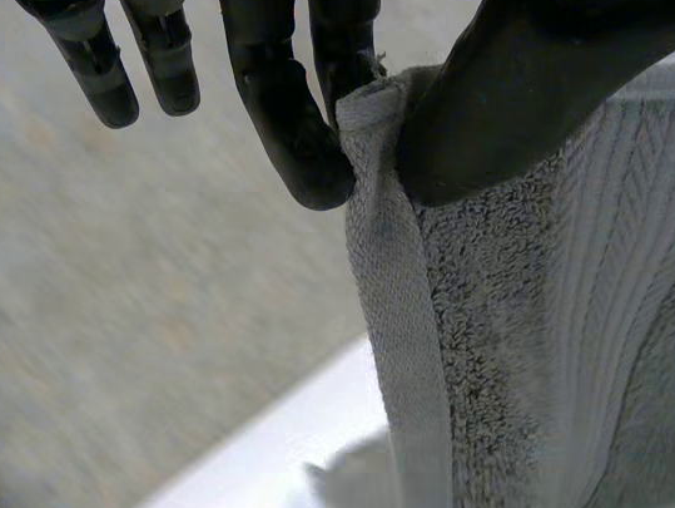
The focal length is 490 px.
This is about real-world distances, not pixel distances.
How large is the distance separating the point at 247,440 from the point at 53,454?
0.23m

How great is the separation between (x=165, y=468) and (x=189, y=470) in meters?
0.03

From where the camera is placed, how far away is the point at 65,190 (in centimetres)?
58.1

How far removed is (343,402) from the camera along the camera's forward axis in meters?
0.53

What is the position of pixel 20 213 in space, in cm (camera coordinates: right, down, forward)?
(-37.2, -4.7, 56.5)

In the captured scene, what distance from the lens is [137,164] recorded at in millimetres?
607

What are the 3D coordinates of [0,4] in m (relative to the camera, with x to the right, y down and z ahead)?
(-0.396, -0.293, 0.565)

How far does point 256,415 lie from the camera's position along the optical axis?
639mm

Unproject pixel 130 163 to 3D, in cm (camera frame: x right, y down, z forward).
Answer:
(-25.7, -11.2, 60.5)

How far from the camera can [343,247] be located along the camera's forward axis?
0.69 meters

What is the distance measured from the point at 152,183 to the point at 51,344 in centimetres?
22.6

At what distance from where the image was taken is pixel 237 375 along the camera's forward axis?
0.64m

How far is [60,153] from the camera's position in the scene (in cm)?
58.1

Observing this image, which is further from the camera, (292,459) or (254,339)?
(254,339)

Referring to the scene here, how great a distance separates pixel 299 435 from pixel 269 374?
0.514 ft

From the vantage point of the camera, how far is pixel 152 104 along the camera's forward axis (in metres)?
0.61

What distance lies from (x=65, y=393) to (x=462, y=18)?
764 millimetres

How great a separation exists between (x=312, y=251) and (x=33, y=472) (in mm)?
428

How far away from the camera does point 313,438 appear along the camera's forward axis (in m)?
0.48

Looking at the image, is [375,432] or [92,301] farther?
[92,301]
